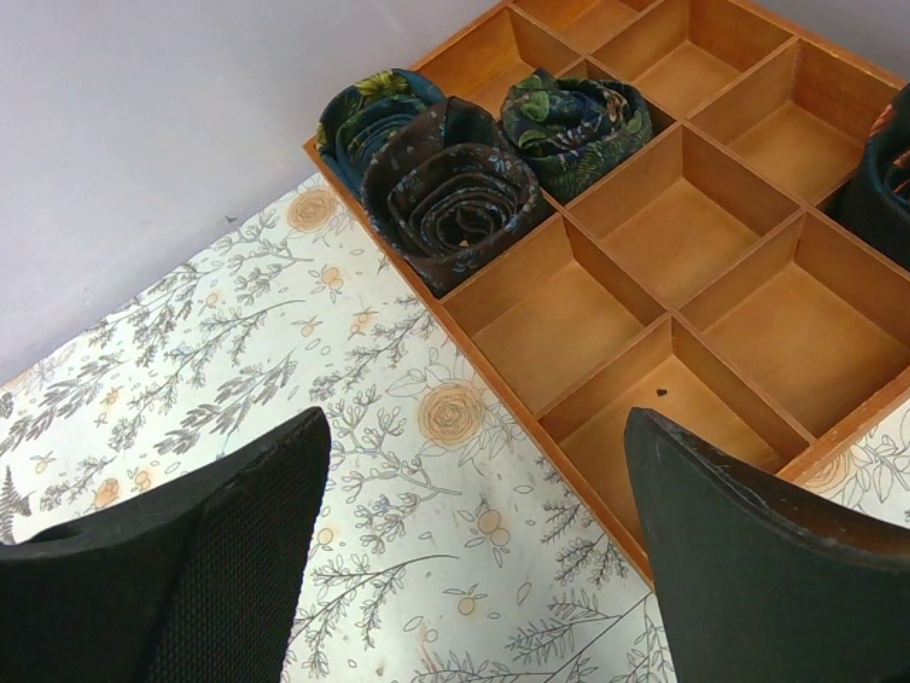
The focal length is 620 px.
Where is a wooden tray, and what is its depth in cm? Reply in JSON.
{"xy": [691, 302], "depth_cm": 29.5}
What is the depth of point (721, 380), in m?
0.289
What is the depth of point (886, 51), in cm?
34.4
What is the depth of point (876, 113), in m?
0.326
